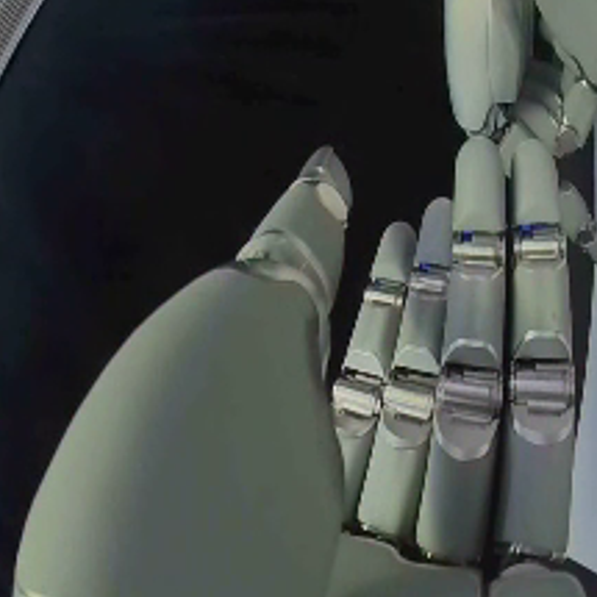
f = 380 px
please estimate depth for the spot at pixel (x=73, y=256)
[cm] 68.5 cm
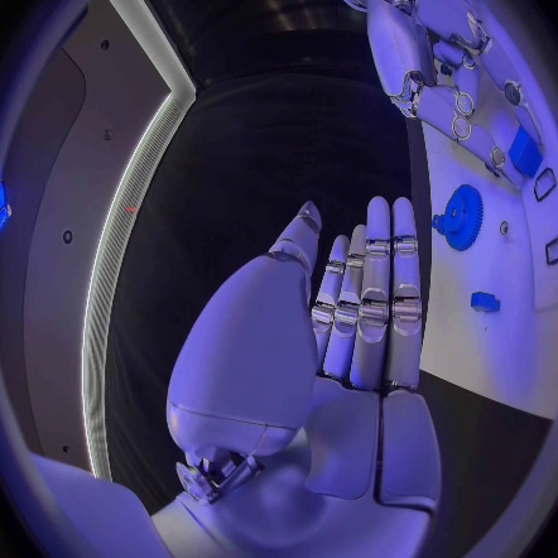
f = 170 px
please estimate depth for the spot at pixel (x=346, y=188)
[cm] 53.4 cm
